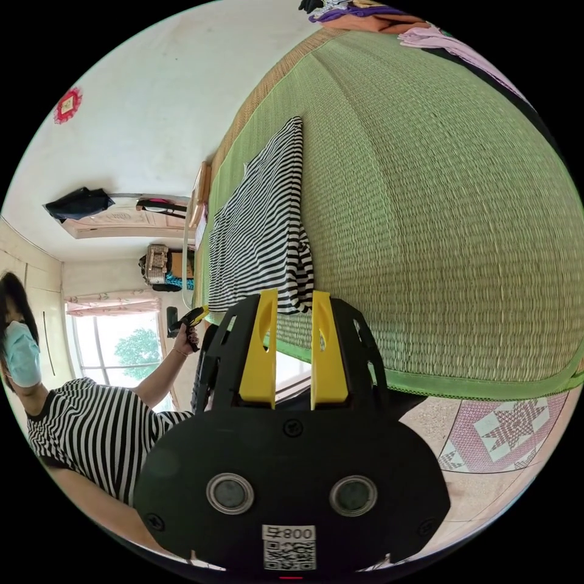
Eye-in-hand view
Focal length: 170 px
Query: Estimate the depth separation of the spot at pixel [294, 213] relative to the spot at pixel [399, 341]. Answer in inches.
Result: 4.4 inches.
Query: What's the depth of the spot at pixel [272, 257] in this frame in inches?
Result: 11.3 inches.
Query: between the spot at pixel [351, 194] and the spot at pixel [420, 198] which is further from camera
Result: The spot at pixel [351, 194].
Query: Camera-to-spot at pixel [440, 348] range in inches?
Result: 4.4 inches.
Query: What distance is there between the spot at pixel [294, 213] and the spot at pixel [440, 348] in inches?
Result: 10.2 inches.
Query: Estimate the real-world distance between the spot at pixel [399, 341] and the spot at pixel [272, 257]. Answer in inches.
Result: 9.0 inches.
